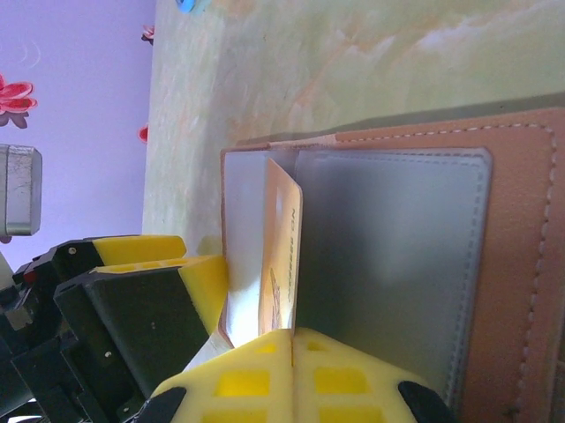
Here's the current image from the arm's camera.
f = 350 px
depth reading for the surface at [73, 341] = 13 centimeters
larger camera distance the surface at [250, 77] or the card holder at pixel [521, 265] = The surface at [250, 77]
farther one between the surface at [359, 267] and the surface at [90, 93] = The surface at [90, 93]
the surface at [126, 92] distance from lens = 59 centimeters
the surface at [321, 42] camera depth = 12 centimeters
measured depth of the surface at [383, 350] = 9 centimeters
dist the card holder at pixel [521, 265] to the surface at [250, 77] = 16 centimeters
